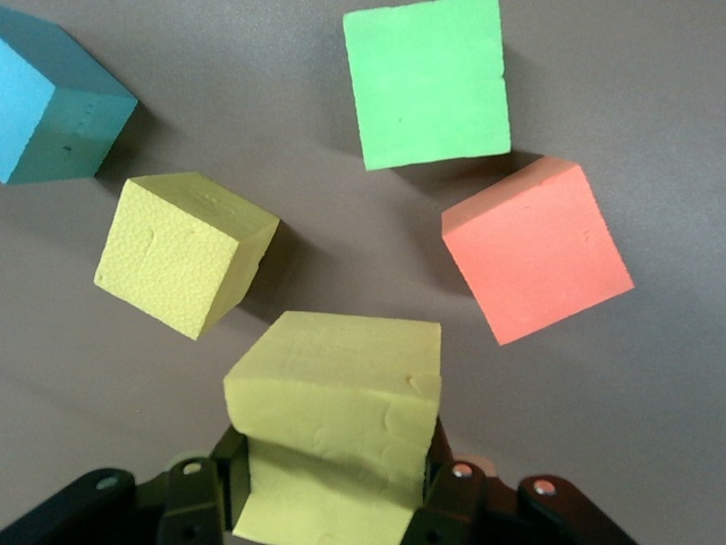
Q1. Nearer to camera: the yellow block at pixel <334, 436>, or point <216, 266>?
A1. I'd say the yellow block at pixel <334, 436>.

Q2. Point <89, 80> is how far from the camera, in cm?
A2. Roughly 22.3 centimetres.

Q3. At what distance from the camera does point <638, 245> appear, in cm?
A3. 23.5 centimetres or so.

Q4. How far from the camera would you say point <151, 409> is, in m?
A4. Estimated at 0.315 metres.

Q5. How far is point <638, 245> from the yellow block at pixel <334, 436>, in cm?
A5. Somewhere around 20.0 centimetres.

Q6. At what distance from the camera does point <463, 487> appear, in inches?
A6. About 4.2 inches from the camera.

